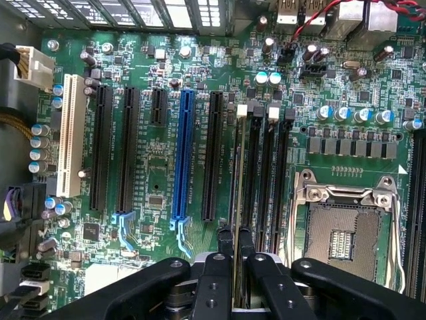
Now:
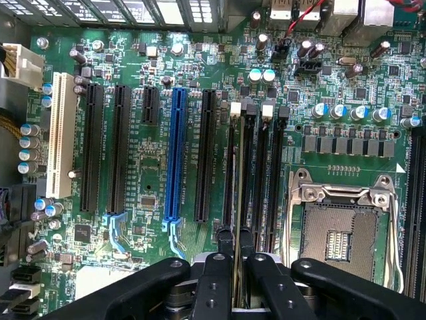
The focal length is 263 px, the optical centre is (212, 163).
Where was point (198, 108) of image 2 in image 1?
[205, 109]
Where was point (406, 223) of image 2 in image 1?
[408, 223]
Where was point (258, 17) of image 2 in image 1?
[265, 21]
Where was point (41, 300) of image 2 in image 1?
[50, 297]
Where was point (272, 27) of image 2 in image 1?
[278, 31]
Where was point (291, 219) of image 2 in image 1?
[295, 218]
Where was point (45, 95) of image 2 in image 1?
[55, 96]
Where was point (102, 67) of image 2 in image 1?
[111, 69]
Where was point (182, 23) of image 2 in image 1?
[190, 26]
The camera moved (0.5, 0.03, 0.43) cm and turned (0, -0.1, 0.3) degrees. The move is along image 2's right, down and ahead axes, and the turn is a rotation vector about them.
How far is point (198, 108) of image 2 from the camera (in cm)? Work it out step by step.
In image 1: (205, 109)
Lens distortion: small
Corrected for the turn = (205, 109) rotated by (0, 0.1, -0.3) degrees = (205, 109)
Disparity in x = 205 - 198 = 7 px, too small to triangulate
Depth ≈ 18.5 cm
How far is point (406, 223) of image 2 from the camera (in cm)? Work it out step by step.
In image 1: (408, 223)
Lens distortion: small
Corrected for the turn = (408, 223) rotated by (0, 0.1, -0.3) degrees = (409, 222)
Disparity in x = 409 - 406 = 3 px, too small to triangulate
Depth ≈ 17.6 cm
